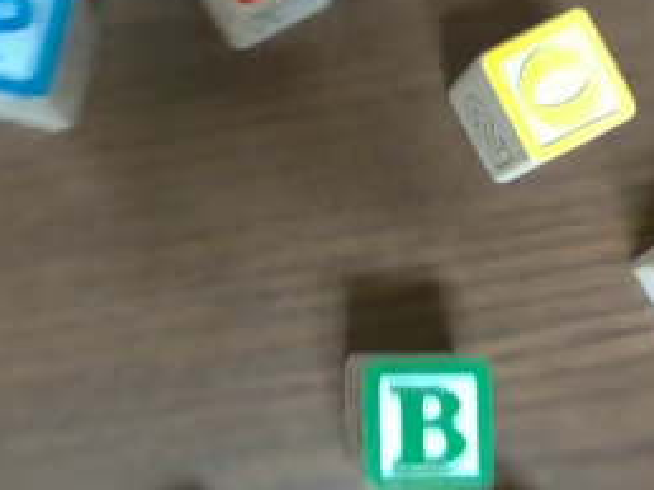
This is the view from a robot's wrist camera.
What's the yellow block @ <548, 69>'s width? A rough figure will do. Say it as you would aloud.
Three centimetres.
